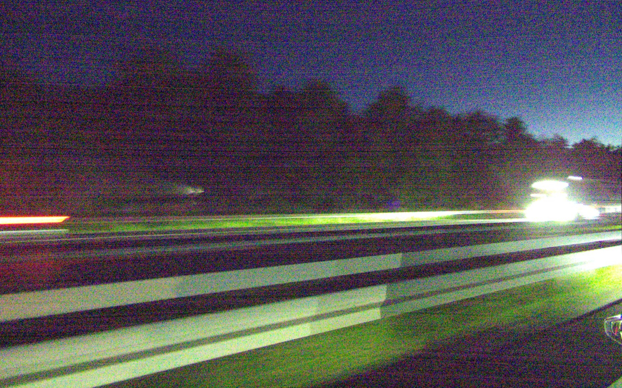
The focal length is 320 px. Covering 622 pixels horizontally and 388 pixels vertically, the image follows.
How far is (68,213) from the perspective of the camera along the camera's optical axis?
9.03m

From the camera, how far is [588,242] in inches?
258

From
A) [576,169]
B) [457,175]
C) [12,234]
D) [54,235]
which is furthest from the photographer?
[576,169]

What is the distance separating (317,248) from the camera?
19.0 feet

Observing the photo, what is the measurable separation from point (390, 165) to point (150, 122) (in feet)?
79.6

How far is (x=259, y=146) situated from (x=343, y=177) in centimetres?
932

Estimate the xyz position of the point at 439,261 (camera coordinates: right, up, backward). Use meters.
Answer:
(1.47, -0.73, -3.72)

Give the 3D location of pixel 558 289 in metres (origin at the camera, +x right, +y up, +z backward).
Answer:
(3.93, -1.44, -5.12)

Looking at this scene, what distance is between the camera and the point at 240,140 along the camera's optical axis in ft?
85.4

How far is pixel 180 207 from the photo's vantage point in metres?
23.4

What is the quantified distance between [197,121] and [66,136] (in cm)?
873

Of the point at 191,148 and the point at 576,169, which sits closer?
the point at 191,148

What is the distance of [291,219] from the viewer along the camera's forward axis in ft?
78.8

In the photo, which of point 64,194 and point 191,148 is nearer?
point 64,194

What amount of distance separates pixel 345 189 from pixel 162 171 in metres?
16.7

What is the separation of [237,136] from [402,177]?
19492mm

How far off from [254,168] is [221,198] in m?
4.47

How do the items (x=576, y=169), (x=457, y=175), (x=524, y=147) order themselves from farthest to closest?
(x=576, y=169), (x=524, y=147), (x=457, y=175)

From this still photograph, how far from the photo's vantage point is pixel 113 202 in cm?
2135

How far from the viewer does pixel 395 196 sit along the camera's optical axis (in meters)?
34.9

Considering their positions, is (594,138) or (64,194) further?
(594,138)

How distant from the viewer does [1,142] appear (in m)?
19.6

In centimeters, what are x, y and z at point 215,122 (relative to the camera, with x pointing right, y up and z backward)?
(-813, 591, -2657)
